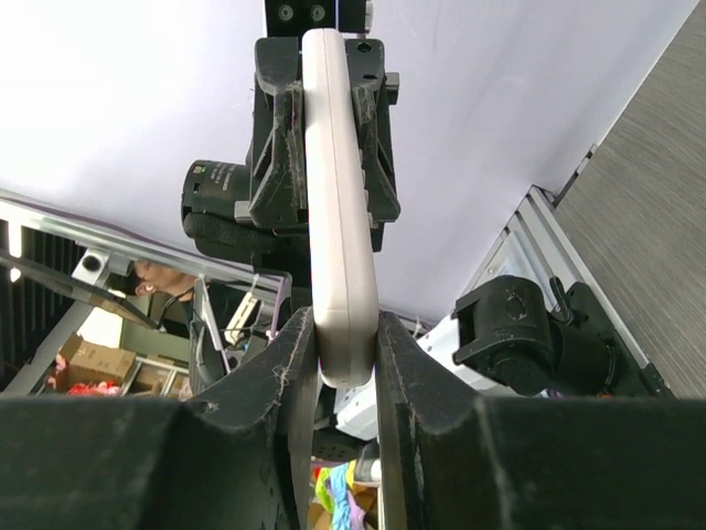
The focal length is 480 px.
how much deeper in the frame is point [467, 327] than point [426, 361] 31.4 centimetres
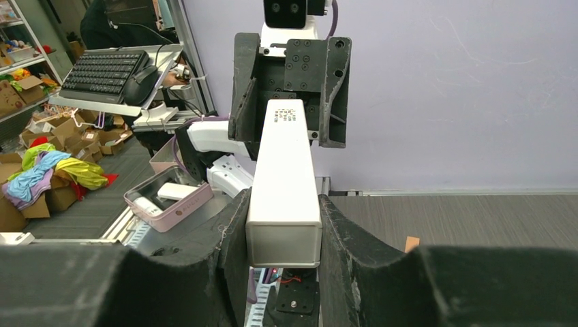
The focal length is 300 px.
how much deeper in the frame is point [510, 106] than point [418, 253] 62.3 centimetres
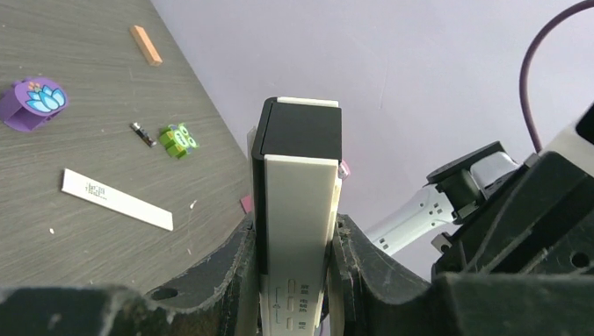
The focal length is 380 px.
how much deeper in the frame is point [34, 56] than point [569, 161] 25.6 centimetres
